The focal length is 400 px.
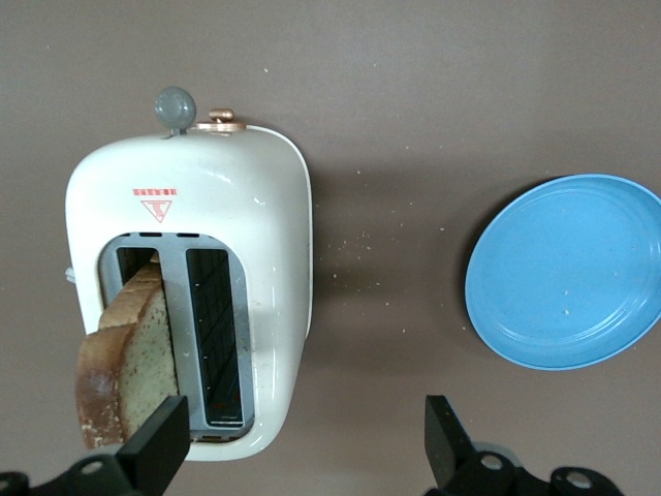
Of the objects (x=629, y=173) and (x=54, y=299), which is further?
(x=54, y=299)

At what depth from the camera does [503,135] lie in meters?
0.36

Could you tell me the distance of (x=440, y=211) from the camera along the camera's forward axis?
380 mm

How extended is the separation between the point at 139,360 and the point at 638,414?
1.712ft

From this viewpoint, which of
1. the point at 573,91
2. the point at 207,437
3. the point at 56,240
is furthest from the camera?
the point at 56,240

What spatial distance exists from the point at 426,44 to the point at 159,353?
0.31 metres

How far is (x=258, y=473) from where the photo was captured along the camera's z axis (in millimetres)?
496

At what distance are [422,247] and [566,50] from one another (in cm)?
20.6

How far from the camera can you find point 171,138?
22.4 centimetres

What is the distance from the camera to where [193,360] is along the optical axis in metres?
0.26

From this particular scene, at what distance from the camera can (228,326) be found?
1.007 ft

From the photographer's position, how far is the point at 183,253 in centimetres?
23.4

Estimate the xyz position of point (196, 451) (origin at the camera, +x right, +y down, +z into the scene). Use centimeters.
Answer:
(-9.5, 13.8, 27.6)

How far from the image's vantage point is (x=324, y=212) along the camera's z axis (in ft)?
1.26

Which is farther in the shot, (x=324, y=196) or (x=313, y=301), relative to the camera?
(x=313, y=301)

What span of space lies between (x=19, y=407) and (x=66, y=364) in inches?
3.71

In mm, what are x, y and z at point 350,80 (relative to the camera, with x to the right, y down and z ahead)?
(14, -149, 346)

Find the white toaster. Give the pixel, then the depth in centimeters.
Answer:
(207,289), 26.4 centimeters
